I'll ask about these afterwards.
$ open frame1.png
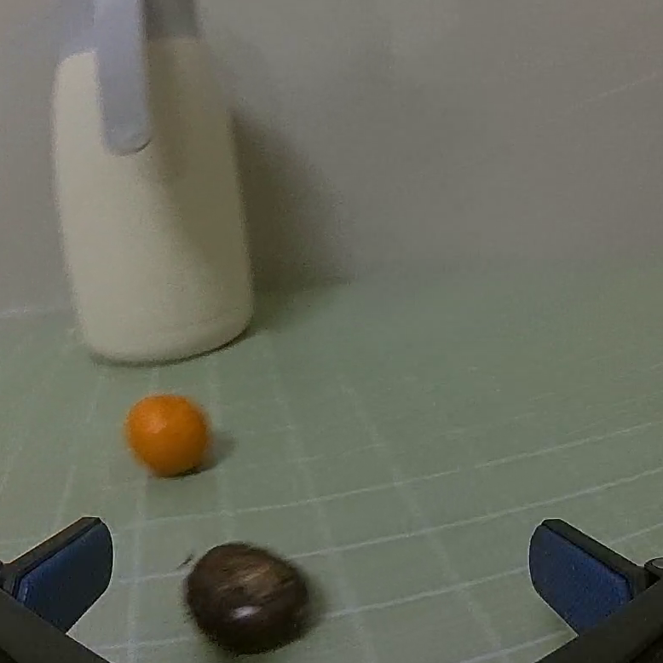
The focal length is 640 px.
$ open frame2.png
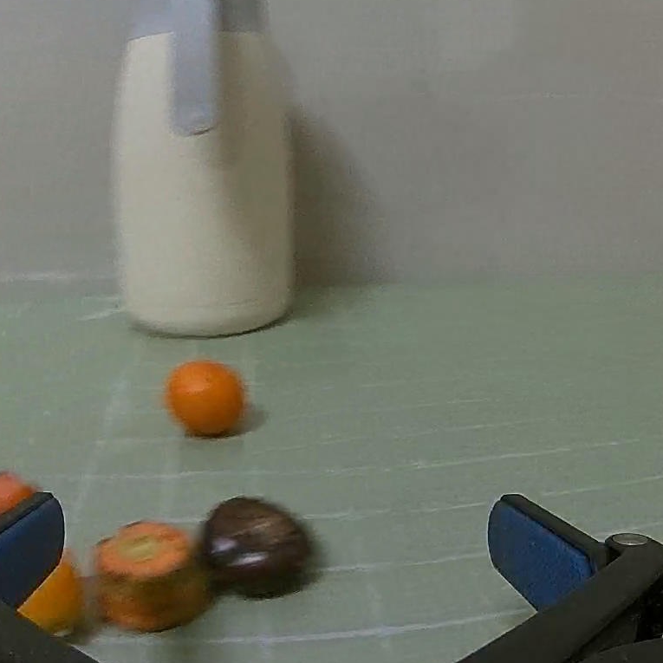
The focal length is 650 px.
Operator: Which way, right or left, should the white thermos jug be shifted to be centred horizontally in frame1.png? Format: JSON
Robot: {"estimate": "right"}
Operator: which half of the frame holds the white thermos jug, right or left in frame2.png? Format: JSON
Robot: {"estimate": "left"}
